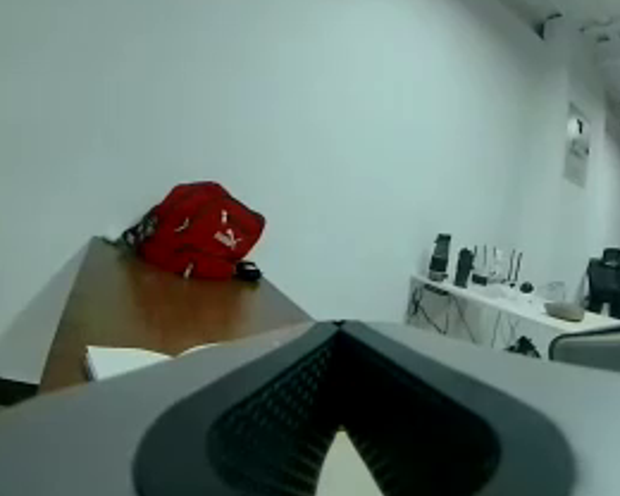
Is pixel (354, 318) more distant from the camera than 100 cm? Yes.
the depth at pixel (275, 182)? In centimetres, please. About 141.8 cm.
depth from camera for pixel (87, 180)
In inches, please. About 43.2 in.
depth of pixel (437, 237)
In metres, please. About 1.784 m.
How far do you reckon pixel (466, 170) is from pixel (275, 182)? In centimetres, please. About 118.7 cm.
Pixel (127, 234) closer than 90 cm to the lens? No.
